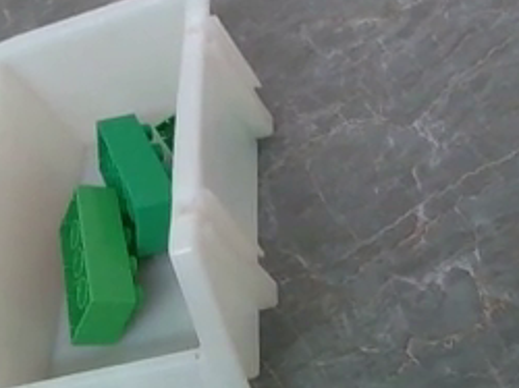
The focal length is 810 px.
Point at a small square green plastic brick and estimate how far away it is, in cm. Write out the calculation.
Pixel: (104, 295)
Opposite edges: (92, 188), (107, 343)
Size in pixels = sqrt((107 - 92)^2 + (343 - 188)^2) = 156 px
Real size ≈ 6.8 cm
Depth = focal length * real size / size in pixels = 810 * 6.8 / 156 = 35.3 cm
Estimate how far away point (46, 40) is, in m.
0.375
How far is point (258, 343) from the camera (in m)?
0.321
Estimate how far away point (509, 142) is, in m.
0.341
